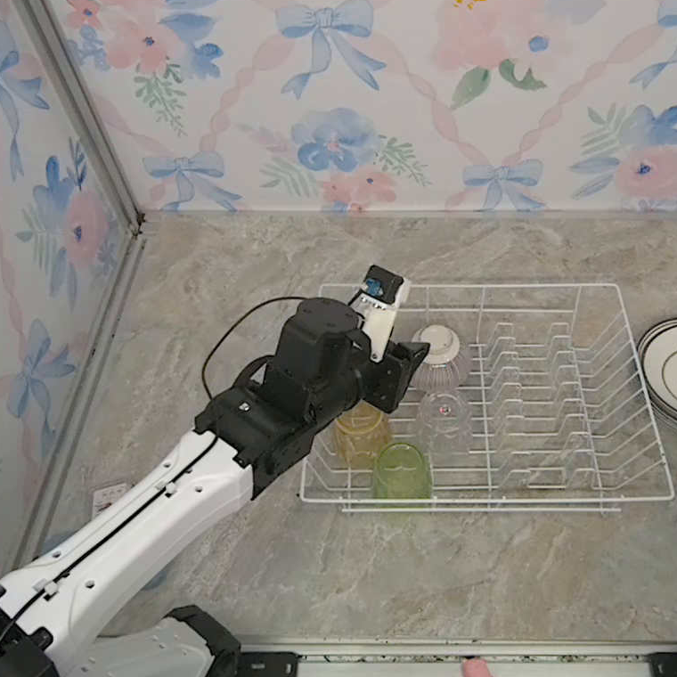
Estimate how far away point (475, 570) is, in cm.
84.3
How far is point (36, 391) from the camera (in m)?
0.957
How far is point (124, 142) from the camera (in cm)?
114.0
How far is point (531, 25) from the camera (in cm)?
98.4
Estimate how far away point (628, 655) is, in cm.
78.6
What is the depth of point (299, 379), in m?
0.575
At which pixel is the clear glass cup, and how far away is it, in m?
(444, 417), 0.854 m
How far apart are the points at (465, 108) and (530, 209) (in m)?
0.260
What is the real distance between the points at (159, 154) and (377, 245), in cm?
41.2
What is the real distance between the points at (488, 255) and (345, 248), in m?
0.255
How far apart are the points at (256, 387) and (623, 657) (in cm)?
55.2
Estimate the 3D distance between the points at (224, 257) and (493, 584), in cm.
69.2
